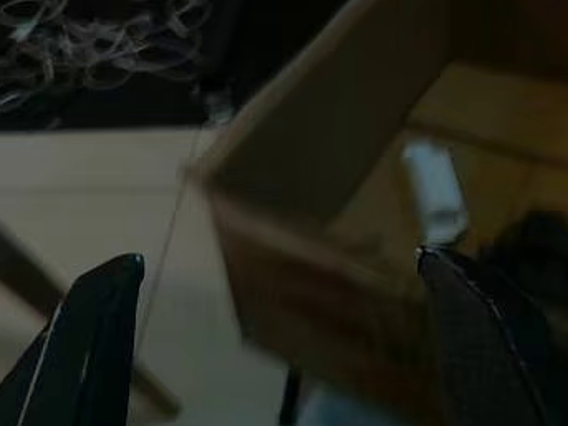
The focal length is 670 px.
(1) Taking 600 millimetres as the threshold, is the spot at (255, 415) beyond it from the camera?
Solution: yes
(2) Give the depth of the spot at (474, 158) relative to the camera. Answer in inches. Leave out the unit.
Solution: 26.1
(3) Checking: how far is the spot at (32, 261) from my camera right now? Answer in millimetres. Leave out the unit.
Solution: 658
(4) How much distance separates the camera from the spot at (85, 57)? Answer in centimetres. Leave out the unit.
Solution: 155.2
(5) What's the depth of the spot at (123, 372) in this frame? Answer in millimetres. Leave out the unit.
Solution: 91
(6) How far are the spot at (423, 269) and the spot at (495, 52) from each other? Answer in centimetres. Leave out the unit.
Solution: 69.2
